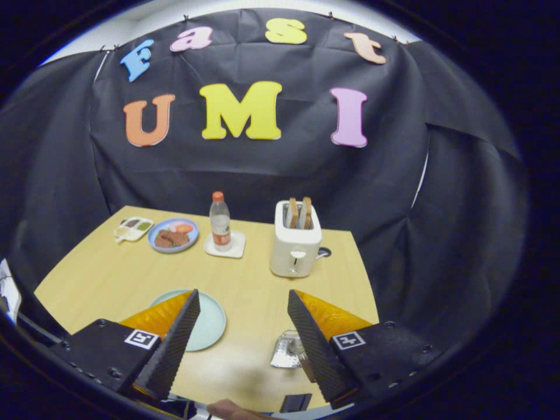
| pixel (184, 87) distance from lens | 571 mm |
| pixel (262, 284) z distance from camera | 484 mm |
| 3D dist the table at pixel (102, 280) to the bare plate at pixel (213, 326) | 400 mm |
| farther target (the table at pixel (102, 280), pixel (109, 232)) | Pixel (109, 232) |
| the bare plate at pixel (213, 326) z-depth | 330 mm |
